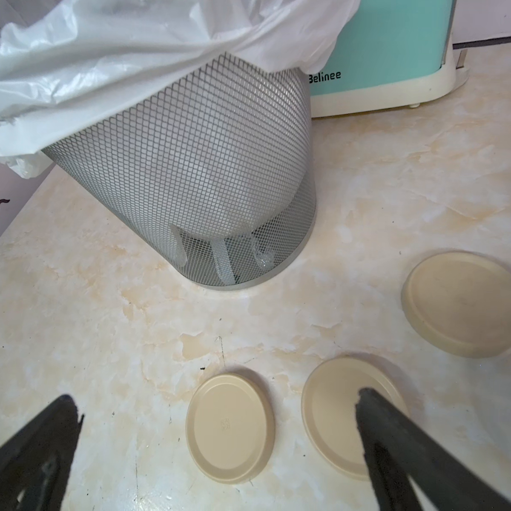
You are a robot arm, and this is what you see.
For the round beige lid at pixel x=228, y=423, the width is 89 millimetres.
